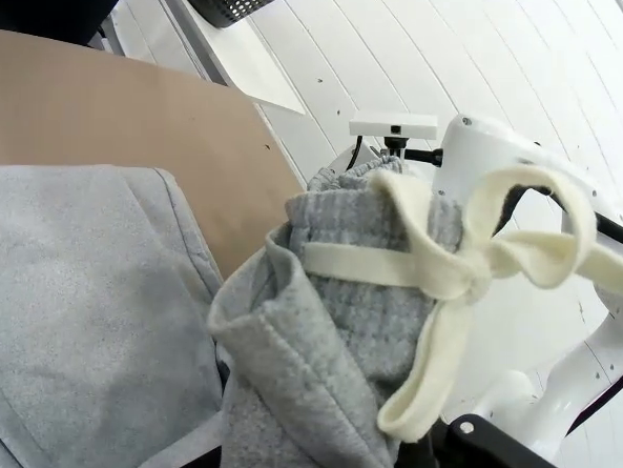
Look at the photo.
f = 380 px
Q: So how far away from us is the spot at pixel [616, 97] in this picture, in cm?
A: about 134.8 cm
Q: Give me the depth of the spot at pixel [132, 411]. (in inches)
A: about 8.0 in
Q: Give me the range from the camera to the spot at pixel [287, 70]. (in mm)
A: about 1590 mm
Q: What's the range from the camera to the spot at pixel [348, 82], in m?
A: about 1.571 m
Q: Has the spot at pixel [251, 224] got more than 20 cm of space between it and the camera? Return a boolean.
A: true
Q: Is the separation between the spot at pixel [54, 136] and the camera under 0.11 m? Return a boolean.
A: false
